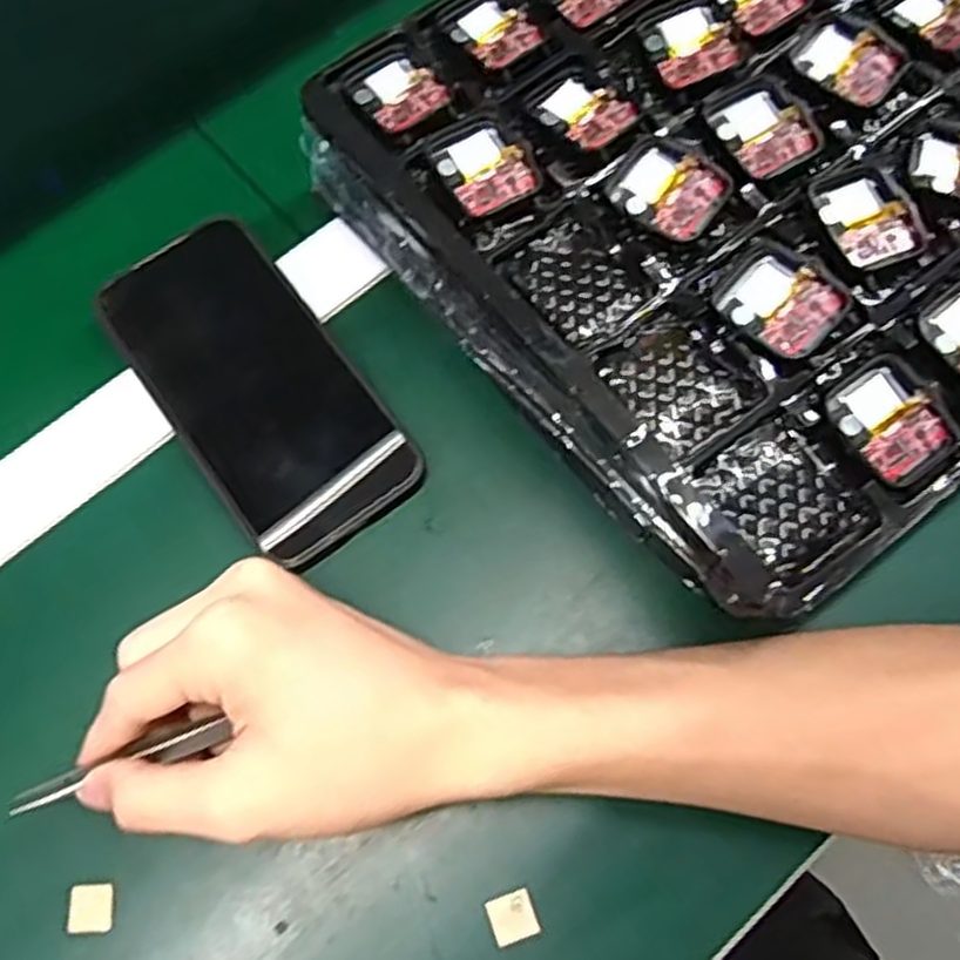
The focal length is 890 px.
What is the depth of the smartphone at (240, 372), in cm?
38.5
